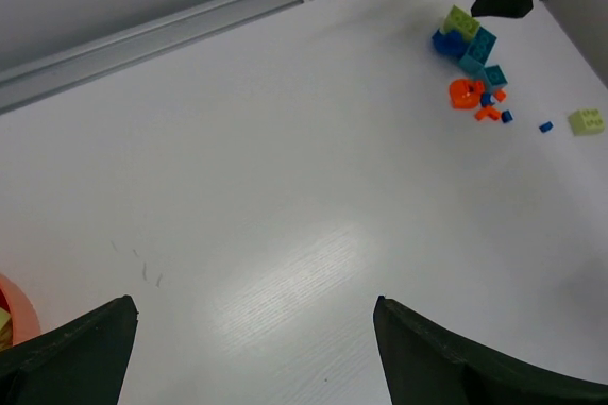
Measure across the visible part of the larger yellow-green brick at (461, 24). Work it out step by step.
Physical size ~ 4.6 cm
Opposite edges: (446, 17), (476, 32)
Size in the image = sqrt((476 - 446)**2 + (32 - 17)**2) = 34 px
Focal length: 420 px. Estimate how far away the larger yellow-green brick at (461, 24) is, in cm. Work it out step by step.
Distance = focal length * physical size / size in the image = 420 * 4.6 / 34 = 56.8 cm
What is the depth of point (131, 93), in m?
0.460
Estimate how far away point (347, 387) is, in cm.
43.6
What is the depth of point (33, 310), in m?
0.360
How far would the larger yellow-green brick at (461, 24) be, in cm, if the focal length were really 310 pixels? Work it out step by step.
Distance = focal length * physical size / size in the image = 310 * 4.6 / 34 = 41.9 cm
